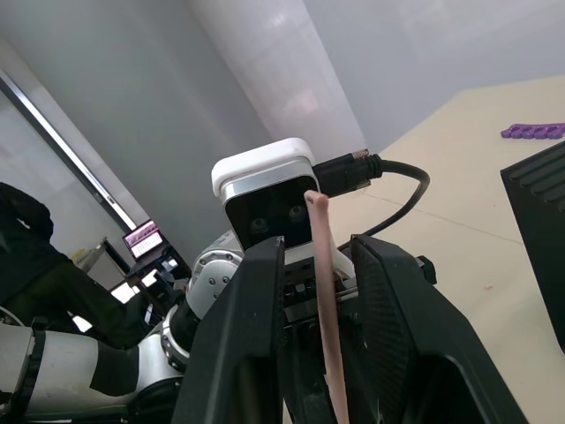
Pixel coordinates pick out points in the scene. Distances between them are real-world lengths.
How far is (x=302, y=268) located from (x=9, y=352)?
232 millimetres

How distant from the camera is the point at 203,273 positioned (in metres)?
0.251

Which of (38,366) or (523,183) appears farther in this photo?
(38,366)

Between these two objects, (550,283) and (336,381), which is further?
(550,283)

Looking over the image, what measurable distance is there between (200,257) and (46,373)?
14.1 centimetres

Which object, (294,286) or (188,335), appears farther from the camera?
(188,335)

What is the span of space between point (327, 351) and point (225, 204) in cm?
7.7

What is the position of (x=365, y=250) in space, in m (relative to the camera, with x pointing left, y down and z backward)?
(-0.021, 0.011, -0.088)

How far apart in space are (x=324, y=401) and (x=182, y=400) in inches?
3.11

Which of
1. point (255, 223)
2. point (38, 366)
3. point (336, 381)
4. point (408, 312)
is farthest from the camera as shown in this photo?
point (38, 366)

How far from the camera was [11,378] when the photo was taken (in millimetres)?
237

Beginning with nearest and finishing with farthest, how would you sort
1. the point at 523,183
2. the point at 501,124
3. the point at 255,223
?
1. the point at 255,223
2. the point at 523,183
3. the point at 501,124

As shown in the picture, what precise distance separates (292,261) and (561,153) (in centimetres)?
14.5

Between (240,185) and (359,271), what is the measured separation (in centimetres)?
6.9

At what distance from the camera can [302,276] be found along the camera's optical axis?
16.6 centimetres

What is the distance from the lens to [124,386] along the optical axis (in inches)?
11.12

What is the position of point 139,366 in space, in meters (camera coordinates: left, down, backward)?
(0.125, 0.138, -0.299)

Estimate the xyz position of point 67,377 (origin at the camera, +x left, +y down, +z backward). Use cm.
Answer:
(16.2, 12.8, -25.7)

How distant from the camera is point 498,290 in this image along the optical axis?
1.048ft

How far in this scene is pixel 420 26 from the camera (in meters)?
0.851

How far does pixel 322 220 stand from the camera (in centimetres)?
10.5

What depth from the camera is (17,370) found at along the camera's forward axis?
241 millimetres

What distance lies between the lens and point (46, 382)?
24.8cm
